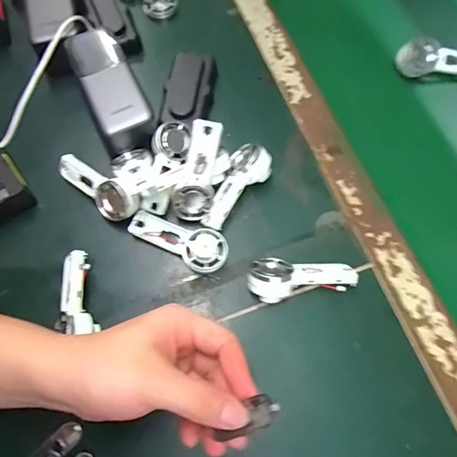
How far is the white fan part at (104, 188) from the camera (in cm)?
35.7
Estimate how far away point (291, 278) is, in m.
0.305
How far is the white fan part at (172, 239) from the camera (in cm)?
34.5
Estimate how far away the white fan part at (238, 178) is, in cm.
35.0
